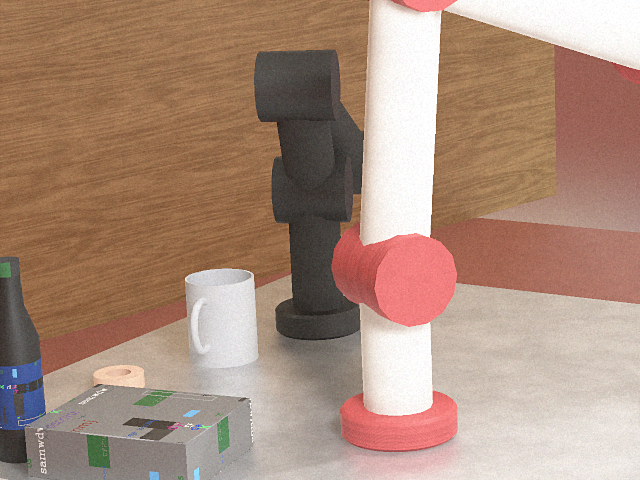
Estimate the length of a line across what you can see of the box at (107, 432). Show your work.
Actual size: about 25.6 cm
Edge pixels: (25, 432), (252, 432)
Apparent size = 252 - 25 = 227 px
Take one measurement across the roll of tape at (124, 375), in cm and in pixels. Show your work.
Actual size: about 6.6 cm
Edge pixels: (93, 374), (143, 376)
Apparent size = sqrt((143 - 93)^2 + (376 - 374)^2) = 50 px
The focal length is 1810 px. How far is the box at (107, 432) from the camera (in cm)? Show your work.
Depth = focal length * actual size / apparent size = 1810 * 25.6 / 227 = 204.1 cm
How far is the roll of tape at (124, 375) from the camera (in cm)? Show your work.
Depth = focal length * actual size / apparent size = 1810 * 6.6 / 50 = 238.9 cm
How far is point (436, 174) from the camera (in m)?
6.95
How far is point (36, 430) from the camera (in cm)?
199.4
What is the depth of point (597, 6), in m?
2.02
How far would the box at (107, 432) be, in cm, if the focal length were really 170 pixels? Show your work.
Depth = focal length * actual size / apparent size = 170 * 25.6 / 227 = 19.2 cm
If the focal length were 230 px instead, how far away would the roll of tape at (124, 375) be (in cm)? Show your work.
Depth = focal length * actual size / apparent size = 230 * 6.6 / 50 = 30.4 cm
